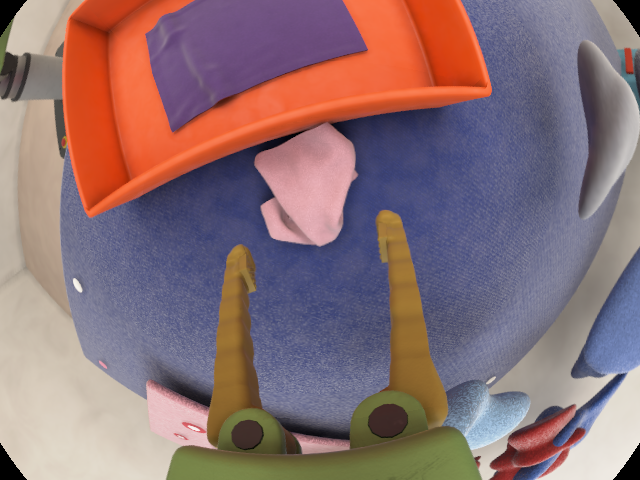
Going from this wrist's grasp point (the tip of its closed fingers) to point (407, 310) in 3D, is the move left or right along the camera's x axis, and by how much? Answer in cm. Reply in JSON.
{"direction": "right", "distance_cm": 3.6}

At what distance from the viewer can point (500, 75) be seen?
0.283m

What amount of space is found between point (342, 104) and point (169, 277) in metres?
0.477

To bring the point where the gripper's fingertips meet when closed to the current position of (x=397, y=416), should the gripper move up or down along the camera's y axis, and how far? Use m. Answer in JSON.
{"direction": "down", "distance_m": 0.039}

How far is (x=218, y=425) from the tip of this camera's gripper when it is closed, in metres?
0.140

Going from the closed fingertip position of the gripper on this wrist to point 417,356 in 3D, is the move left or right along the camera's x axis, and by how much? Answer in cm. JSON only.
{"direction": "right", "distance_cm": 3.3}

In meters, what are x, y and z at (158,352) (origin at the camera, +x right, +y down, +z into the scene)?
(-0.508, 0.354, 0.531)

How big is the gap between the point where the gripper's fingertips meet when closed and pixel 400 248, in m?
0.075

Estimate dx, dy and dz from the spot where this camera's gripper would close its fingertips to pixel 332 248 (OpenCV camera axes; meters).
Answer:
(0.028, 0.014, 0.242)

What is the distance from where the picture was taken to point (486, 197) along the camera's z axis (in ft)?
1.270

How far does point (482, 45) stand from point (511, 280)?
1.957 feet

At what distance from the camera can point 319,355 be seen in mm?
528

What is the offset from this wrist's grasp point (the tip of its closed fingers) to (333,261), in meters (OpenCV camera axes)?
(0.030, 0.039, 0.253)

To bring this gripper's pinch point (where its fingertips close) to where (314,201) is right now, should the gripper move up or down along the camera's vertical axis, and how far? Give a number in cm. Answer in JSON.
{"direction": "up", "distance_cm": 5.8}

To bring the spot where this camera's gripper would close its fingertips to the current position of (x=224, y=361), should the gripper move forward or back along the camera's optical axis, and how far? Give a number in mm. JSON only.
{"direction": "back", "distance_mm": 104}

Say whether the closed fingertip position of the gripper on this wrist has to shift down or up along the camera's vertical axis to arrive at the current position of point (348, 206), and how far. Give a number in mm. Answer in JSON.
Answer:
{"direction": "up", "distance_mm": 59}

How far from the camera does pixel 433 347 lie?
548mm

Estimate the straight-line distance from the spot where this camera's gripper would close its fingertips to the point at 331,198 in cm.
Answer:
16.8

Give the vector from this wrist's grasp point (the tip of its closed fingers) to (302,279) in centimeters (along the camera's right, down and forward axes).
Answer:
(-2.9, 7.5, 26.5)

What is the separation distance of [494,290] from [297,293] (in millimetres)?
523
